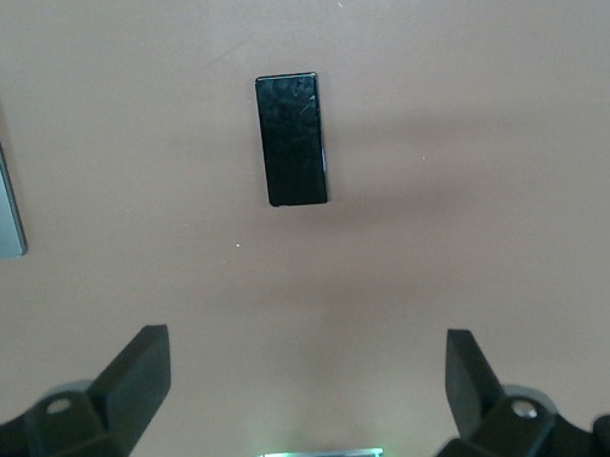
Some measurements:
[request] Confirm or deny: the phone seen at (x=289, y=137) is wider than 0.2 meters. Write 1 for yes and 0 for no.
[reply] 0
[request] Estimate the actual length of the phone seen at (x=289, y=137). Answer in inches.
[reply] 6.2 inches
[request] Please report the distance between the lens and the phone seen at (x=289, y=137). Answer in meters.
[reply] 0.561 meters
